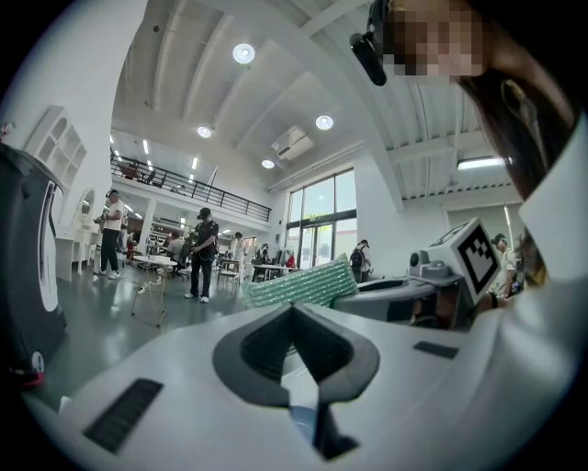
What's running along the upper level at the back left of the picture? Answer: It's a dark railing along a mezzanine or balcony.
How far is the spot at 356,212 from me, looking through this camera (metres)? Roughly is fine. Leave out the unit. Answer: 4.1
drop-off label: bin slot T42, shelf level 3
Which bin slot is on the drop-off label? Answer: Slot T42
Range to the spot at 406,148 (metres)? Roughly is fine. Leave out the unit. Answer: 1.4
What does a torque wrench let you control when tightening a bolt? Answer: How much torque is applied
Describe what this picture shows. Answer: A fisheye view past a dark gripper into a bright, high-ceilinged white hall with people standing around, tables, tall windows and an upper walkway.
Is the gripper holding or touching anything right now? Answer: It doesn't look like it's gripping anything, though a green textured item is just beyond the jaws.
